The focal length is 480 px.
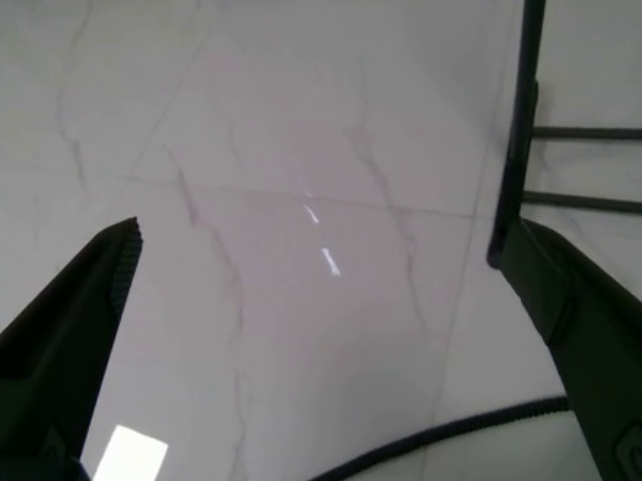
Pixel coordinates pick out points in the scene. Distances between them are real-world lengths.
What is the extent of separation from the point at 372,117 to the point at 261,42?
40.8cm

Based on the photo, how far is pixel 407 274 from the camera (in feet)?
2.756

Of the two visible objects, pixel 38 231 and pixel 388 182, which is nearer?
pixel 388 182

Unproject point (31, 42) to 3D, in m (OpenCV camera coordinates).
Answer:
(-0.952, -0.651, 1.498)

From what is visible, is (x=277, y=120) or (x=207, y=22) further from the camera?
(x=207, y=22)

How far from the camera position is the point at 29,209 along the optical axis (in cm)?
112.8

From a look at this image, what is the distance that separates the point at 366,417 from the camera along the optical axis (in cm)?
74.5

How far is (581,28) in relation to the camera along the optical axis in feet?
3.291

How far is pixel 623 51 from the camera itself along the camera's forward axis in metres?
0.953

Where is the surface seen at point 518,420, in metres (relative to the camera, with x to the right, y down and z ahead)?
(0.280, 0.258, 0.699)

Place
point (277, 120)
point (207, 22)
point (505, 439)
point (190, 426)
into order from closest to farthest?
point (505, 439) → point (190, 426) → point (277, 120) → point (207, 22)

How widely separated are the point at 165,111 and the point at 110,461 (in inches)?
31.93

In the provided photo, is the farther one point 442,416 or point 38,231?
point 38,231

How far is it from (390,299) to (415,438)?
0.732 ft

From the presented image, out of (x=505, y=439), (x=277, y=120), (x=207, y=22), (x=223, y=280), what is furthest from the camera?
(x=207, y=22)

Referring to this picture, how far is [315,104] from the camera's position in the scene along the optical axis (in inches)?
42.36

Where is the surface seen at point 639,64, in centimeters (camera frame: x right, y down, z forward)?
(58.8, -32.6, 93.1)

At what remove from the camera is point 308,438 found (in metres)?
0.748

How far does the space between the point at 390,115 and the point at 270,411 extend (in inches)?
24.88

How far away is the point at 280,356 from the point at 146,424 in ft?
0.872

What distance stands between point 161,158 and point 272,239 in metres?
0.385

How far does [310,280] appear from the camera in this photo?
2.874 ft

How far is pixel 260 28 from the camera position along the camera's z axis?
124.5 cm
